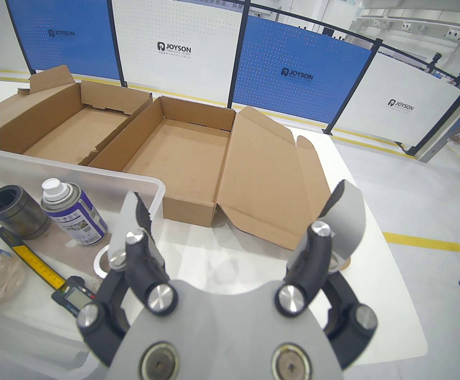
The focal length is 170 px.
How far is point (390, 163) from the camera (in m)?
2.04
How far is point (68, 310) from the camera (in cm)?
17.9
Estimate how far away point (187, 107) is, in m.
0.47
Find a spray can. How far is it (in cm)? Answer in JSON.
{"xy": [66, 203], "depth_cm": 18.2}
